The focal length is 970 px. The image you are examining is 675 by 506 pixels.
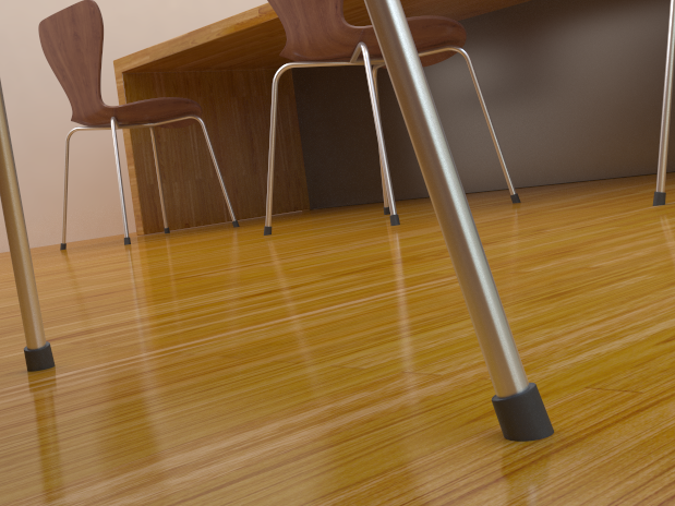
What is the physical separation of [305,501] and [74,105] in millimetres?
2751

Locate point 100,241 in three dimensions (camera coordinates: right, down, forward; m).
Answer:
(-0.80, -0.04, 3.33)

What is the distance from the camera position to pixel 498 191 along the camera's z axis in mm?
2948

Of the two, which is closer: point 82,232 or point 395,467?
point 395,467

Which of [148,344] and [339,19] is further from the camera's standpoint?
[339,19]

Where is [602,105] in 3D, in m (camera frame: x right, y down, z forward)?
(0.76, -0.42, 2.70)

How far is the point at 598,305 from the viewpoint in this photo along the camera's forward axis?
0.58 m

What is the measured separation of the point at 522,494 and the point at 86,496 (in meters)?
0.15

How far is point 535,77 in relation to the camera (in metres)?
2.87

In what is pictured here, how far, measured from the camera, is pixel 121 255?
6.86ft

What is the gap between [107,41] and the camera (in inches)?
153

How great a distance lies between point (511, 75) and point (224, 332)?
7.85ft

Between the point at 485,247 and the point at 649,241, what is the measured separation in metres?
0.22

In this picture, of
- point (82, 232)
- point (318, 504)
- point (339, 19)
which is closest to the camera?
point (318, 504)

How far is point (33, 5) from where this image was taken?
3706 millimetres

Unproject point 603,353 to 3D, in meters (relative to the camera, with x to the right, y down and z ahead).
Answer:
(0.12, 0.05, 0.45)

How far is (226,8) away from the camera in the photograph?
4262mm

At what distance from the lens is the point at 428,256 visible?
107cm

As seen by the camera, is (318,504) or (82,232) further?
(82,232)

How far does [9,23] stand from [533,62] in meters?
2.00

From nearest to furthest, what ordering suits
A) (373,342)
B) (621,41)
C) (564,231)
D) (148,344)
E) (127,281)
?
(373,342) → (148,344) → (564,231) → (127,281) → (621,41)

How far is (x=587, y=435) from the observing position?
0.33 metres

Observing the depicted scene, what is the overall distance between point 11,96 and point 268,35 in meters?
1.26
